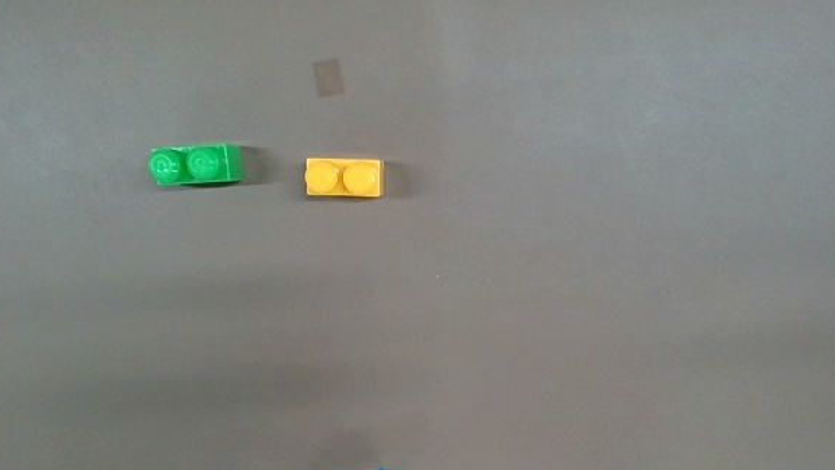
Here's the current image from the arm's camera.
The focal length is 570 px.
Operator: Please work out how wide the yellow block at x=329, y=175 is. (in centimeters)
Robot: 3 centimeters
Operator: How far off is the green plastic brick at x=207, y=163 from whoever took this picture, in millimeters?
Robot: 456 millimeters
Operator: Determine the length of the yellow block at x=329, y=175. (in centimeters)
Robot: 6 centimeters
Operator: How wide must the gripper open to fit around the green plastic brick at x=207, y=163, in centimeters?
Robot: 3 centimeters
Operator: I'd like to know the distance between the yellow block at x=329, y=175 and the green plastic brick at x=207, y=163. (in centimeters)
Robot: 10 centimeters
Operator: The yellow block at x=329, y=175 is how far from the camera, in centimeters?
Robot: 47 centimeters
